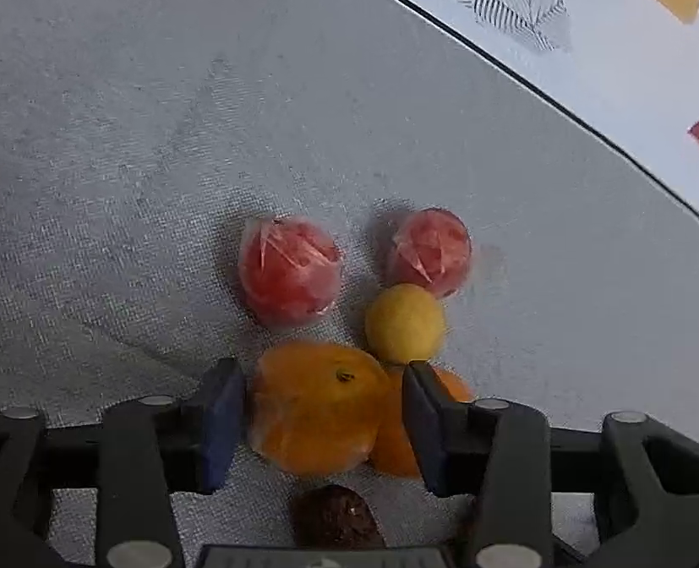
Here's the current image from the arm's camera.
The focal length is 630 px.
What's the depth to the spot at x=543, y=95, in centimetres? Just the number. 31.2
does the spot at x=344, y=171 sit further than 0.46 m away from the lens Nope.
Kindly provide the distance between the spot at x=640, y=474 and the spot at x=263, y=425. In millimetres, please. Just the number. 95
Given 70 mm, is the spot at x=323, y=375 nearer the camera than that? Nope.
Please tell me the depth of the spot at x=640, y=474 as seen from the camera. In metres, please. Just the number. 0.077
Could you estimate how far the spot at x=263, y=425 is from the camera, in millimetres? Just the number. 151
